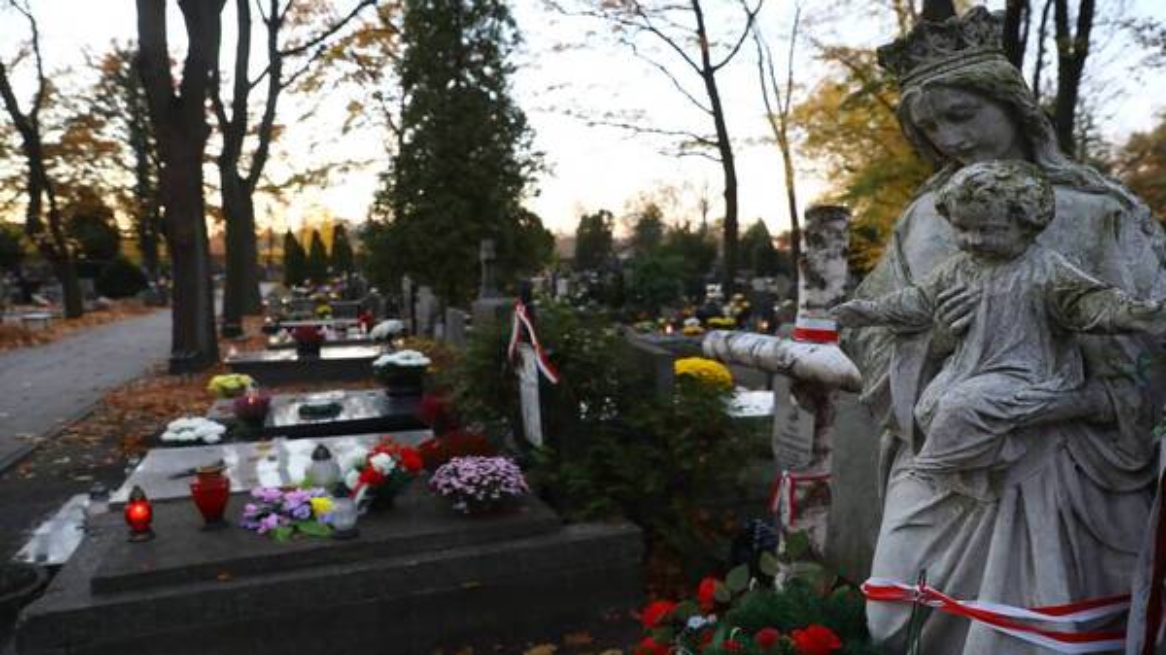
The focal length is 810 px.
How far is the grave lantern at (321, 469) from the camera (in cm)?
604.7
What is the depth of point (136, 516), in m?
5.170
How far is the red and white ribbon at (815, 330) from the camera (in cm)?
388.7
